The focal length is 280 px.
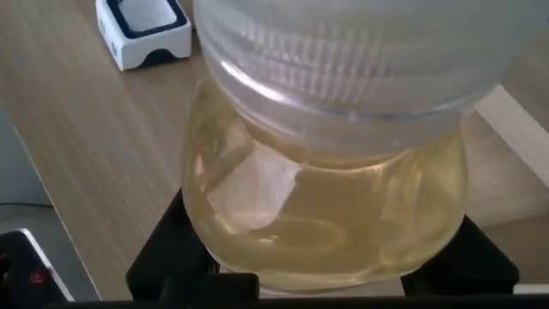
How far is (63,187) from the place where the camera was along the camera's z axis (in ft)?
1.04

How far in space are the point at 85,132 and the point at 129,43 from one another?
0.434ft

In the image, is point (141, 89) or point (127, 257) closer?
point (127, 257)

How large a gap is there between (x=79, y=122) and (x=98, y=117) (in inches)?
0.87

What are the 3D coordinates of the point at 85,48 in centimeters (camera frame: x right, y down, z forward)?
(-27.4, -15.1, 40.2)

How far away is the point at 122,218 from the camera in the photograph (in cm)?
32.6

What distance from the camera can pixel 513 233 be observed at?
34.9 centimetres

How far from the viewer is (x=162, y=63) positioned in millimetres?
435

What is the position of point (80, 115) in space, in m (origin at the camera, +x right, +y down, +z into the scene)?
(-0.251, -0.049, 0.359)

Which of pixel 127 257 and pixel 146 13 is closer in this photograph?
pixel 127 257

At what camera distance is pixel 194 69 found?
458 mm

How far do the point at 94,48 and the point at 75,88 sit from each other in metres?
0.08

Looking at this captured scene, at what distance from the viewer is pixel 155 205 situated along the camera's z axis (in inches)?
13.65

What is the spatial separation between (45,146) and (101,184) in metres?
0.08

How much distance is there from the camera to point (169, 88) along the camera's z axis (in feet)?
1.40

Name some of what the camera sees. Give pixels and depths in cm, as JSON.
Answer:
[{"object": "wooden counter", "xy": [86, 136], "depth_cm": 35.0}]

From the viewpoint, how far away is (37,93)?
0.35m
